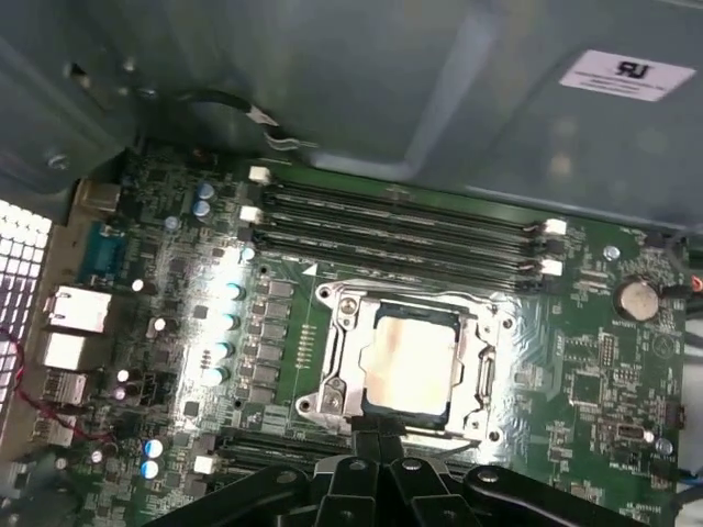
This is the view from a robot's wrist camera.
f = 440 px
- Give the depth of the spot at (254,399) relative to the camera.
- 20.7cm
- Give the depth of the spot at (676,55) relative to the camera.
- 11.3cm
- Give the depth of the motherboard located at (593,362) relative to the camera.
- 22.5cm
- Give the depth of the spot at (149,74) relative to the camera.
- 16.7cm
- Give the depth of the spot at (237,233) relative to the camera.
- 20.6cm
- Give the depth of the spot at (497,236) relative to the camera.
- 22.9cm
